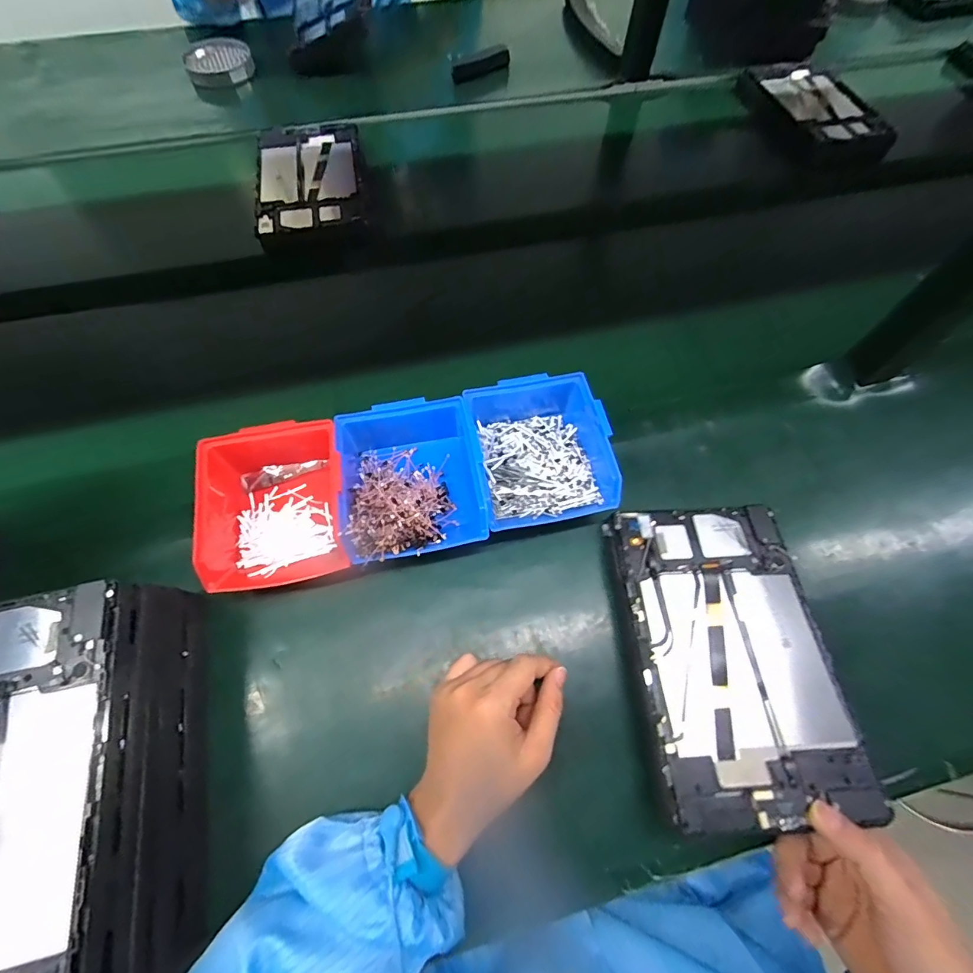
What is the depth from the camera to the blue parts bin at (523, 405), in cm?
44.0
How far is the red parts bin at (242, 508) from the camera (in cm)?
41.1
